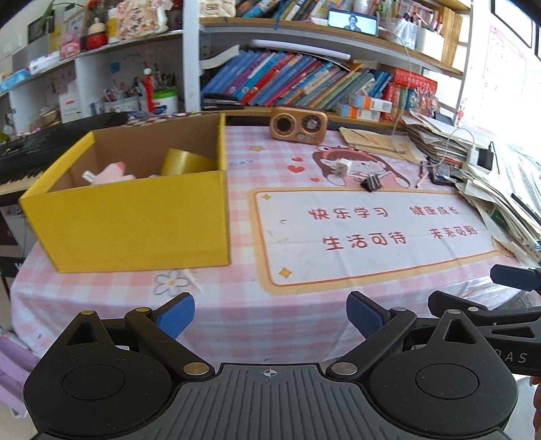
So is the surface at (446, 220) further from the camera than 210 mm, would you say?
Yes
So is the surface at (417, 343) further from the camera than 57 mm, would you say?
Yes
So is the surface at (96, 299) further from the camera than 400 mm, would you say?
No
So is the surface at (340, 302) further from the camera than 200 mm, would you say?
Yes
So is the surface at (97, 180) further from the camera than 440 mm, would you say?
No
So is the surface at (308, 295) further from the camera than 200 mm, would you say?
Yes
